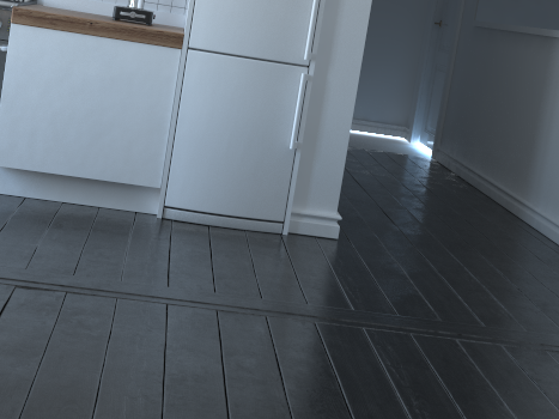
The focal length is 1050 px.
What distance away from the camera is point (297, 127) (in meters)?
4.95

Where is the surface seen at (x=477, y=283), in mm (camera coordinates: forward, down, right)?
(4740, 325, 882)

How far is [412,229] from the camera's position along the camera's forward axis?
18.7 ft

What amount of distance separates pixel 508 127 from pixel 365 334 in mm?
3682

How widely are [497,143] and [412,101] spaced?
274cm

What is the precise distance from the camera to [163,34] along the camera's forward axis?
4.84 metres

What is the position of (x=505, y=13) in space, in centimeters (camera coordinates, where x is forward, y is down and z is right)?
(734, -139, 161)

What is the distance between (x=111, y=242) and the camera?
444cm

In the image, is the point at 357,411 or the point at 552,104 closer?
the point at 357,411

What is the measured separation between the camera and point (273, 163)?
4999 mm

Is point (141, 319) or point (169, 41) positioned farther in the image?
point (169, 41)

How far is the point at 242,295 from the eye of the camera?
13.1 ft

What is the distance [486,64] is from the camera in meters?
7.72

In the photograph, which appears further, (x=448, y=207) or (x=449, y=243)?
(x=448, y=207)

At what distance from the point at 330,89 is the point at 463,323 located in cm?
147

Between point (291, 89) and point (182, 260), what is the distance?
3.53ft

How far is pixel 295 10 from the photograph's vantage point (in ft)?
15.9

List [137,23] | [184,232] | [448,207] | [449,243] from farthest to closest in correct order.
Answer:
[448,207], [449,243], [137,23], [184,232]

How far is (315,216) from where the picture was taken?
5134mm

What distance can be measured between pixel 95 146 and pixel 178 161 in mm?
393

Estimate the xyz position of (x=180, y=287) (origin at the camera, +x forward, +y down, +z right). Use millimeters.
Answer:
(3952, 285, -366)

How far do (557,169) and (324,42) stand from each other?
1.89 metres

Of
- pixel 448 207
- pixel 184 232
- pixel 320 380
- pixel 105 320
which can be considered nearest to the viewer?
pixel 320 380
